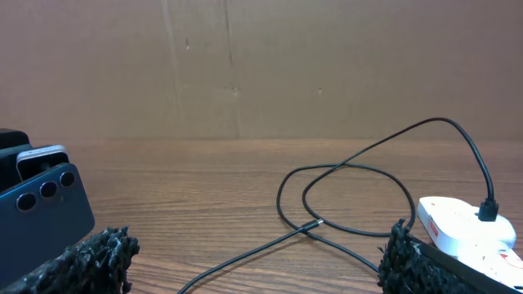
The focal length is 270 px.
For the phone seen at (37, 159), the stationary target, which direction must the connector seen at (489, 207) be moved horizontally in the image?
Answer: Left
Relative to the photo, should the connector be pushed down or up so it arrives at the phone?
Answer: Up
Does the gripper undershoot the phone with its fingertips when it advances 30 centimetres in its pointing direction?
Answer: No
